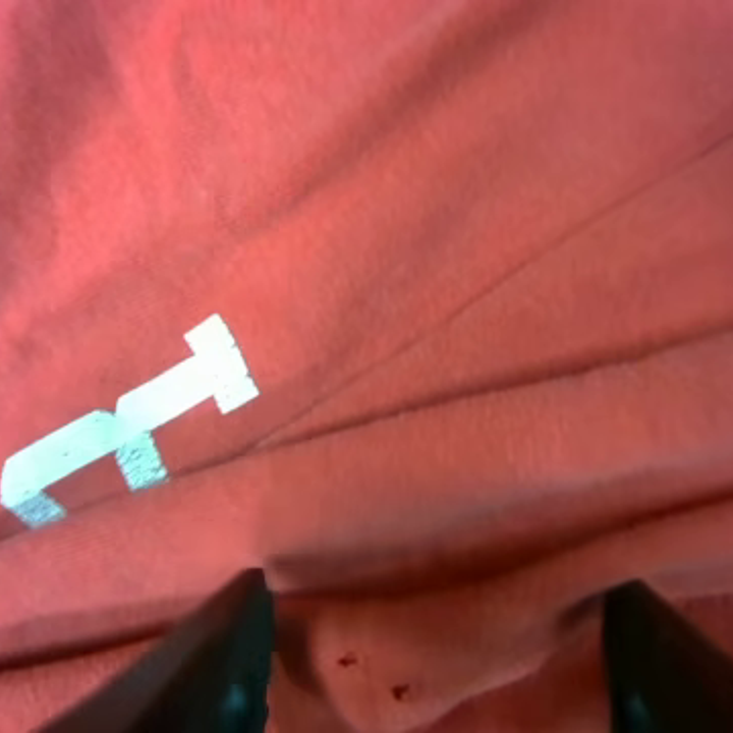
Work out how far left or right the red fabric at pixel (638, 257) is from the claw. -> 30 mm right
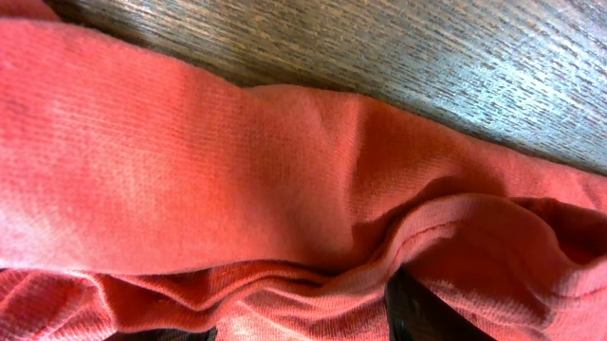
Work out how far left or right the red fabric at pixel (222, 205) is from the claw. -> 17 mm left
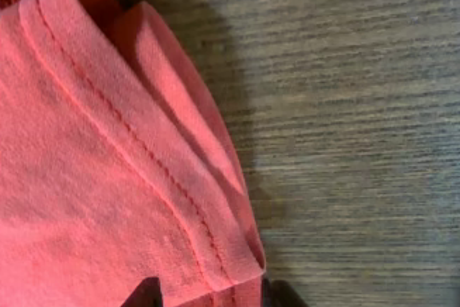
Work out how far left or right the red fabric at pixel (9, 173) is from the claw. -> 50 mm left
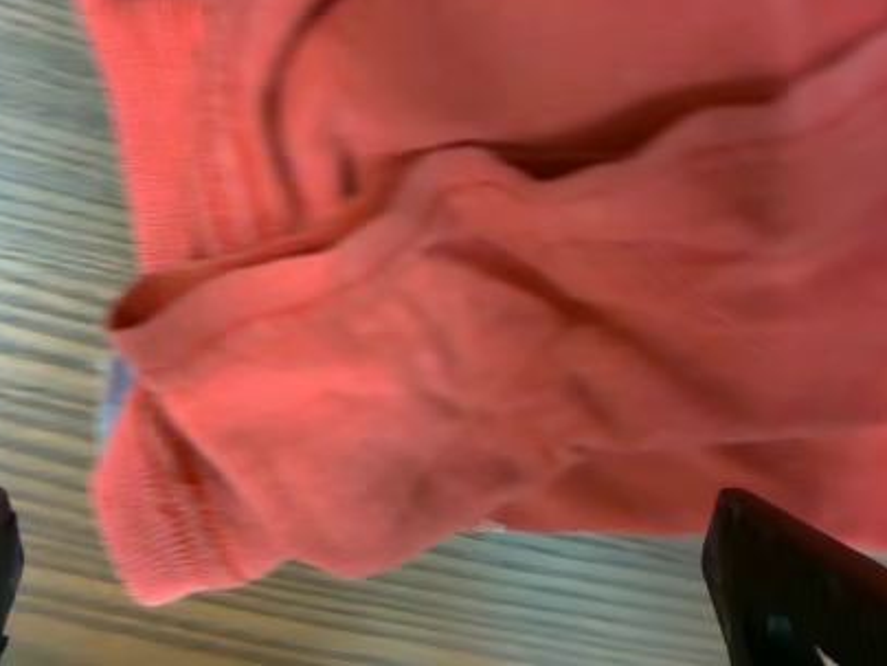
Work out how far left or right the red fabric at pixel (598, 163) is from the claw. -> 47 mm right
